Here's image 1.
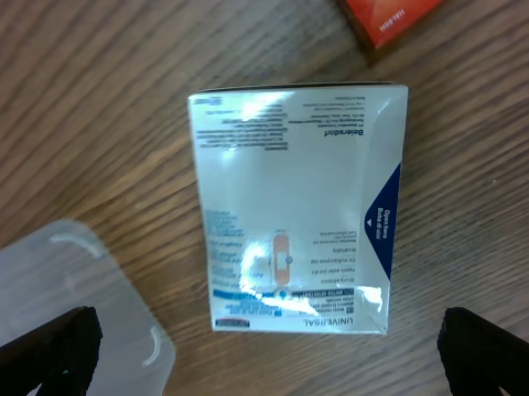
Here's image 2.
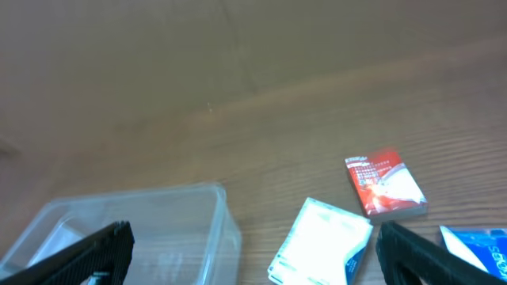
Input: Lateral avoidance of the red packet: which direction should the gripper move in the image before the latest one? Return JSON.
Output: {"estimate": "left"}
